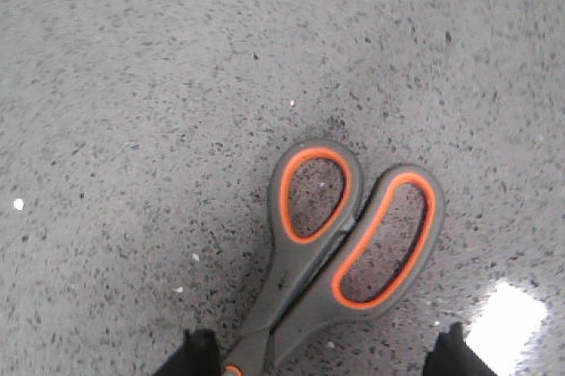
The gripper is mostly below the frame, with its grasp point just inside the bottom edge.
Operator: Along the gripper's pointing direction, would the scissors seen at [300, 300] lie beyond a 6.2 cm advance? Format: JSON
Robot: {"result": true}
